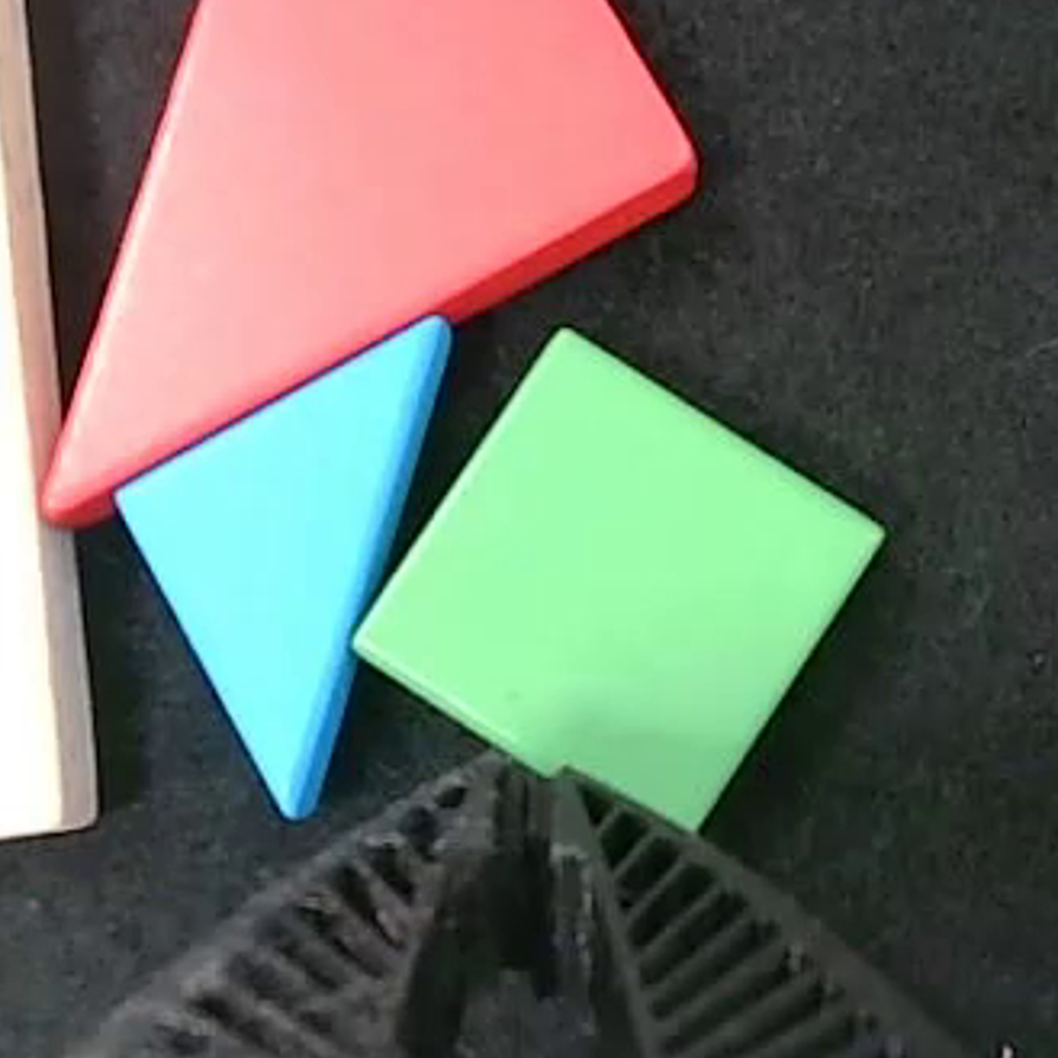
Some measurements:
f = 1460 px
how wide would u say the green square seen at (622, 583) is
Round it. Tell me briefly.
The width of the green square seen at (622, 583) is 3 cm.

